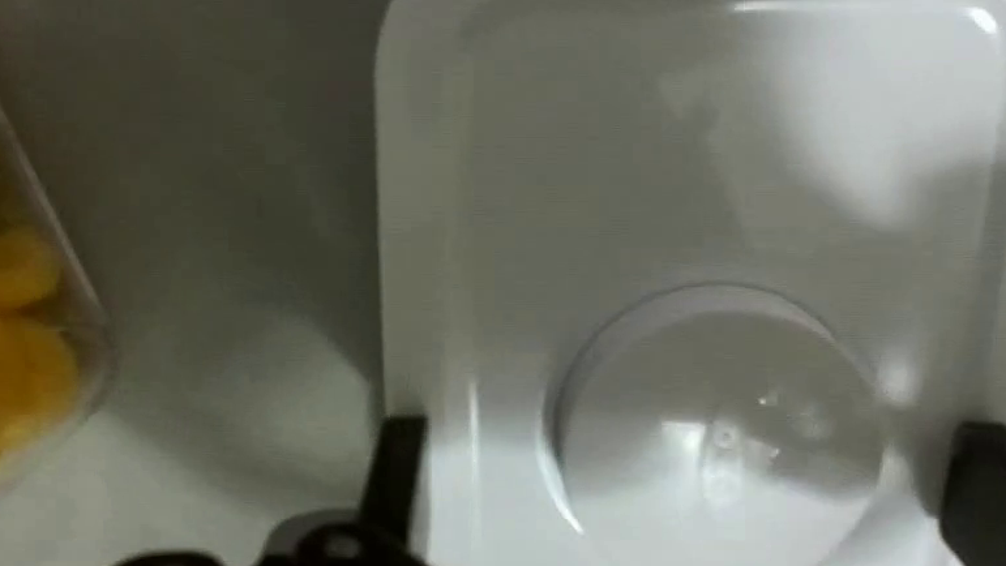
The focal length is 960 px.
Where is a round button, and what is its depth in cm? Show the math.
Pixel: (720, 421)
Opposite edges: (603, 331), (828, 556)
Span in pixels = sqrt((828 - 603)^2 + (556 - 331)^2) = 318 px
Real span ≈ 5.4 cm
Distance = focal length * real span / span in pixels = 960 * 5.4 / 318 = 16.3 cm
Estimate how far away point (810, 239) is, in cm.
15.8
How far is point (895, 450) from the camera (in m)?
0.168
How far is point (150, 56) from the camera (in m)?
0.177
